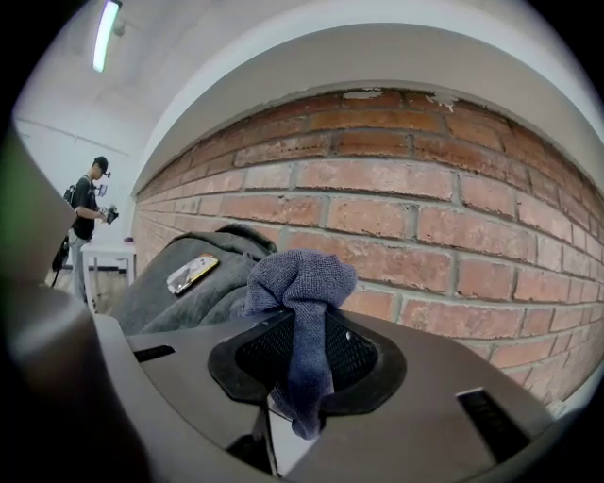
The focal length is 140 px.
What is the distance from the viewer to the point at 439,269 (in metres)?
0.13

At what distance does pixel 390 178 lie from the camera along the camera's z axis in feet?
0.55

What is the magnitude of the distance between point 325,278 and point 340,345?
1.74 inches

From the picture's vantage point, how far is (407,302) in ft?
0.48

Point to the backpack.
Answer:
(70, 194)

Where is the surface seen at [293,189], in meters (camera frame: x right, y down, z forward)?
(-0.024, -0.083, 0.223)

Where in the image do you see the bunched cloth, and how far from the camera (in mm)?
(300, 288), 91 mm

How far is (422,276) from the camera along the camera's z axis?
142mm

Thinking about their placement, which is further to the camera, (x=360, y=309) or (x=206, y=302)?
(x=360, y=309)

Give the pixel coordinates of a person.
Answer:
(88, 223)

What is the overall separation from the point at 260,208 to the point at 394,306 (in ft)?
0.84

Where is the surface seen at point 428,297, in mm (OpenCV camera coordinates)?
(147, 70, 135)

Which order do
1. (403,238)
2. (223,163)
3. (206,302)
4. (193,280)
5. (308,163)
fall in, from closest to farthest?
(206,302) < (193,280) < (403,238) < (308,163) < (223,163)

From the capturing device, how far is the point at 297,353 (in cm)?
8.8

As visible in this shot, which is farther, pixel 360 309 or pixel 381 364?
pixel 360 309

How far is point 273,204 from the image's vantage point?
0.23 meters

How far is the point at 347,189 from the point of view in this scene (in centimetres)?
18.9

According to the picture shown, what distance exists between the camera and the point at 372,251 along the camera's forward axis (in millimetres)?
169

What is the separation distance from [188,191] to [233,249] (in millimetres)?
415

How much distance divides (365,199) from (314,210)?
7.3cm
